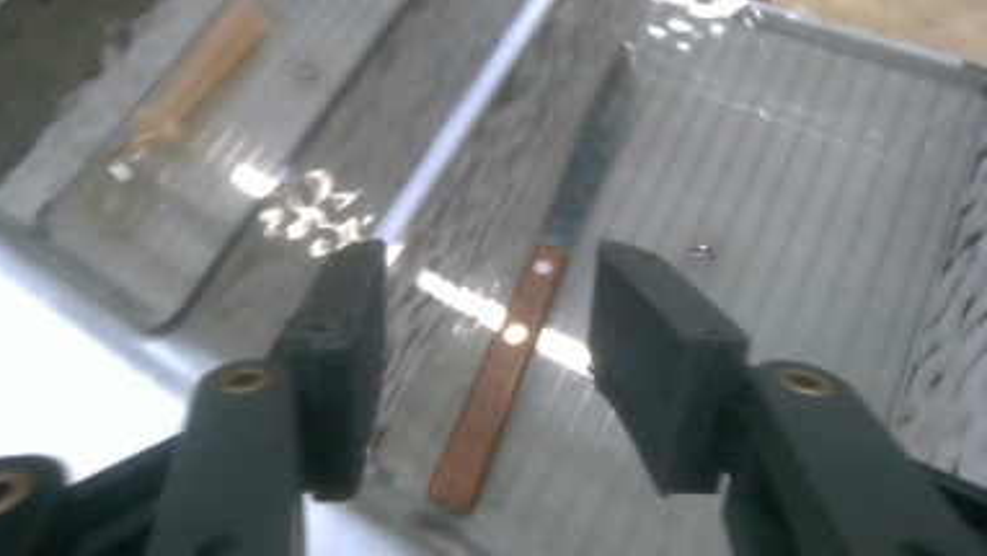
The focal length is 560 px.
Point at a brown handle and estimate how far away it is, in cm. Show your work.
Location: (456, 487)
Edge pixels: (447, 508), (552, 247)
Size in the image = √((552 - 447)² + (508 - 247)²) = 281 px
True size ≈ 10.1 cm
Distance from the camera = focal length · true size / size in the image = 560 · 10.1 / 281 = 20.1 cm
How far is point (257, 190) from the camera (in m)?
0.250
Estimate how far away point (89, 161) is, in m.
0.269
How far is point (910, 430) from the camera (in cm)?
17.2
